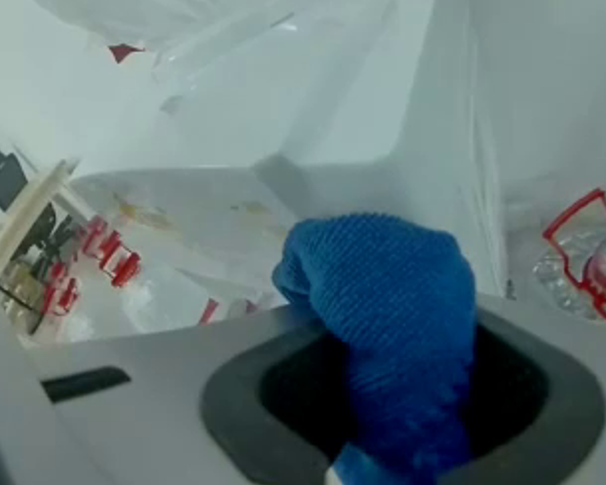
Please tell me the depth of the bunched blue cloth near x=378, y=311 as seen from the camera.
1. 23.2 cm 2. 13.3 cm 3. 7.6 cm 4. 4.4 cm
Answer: 3. 7.6 cm
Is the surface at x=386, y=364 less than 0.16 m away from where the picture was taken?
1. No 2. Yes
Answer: 2. Yes
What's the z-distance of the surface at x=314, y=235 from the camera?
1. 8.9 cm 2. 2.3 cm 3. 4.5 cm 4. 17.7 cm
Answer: 1. 8.9 cm
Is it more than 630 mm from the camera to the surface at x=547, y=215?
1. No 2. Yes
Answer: 1. No
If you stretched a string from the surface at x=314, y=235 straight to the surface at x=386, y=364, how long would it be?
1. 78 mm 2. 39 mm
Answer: 2. 39 mm
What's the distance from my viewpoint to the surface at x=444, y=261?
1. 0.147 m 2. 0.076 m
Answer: 2. 0.076 m
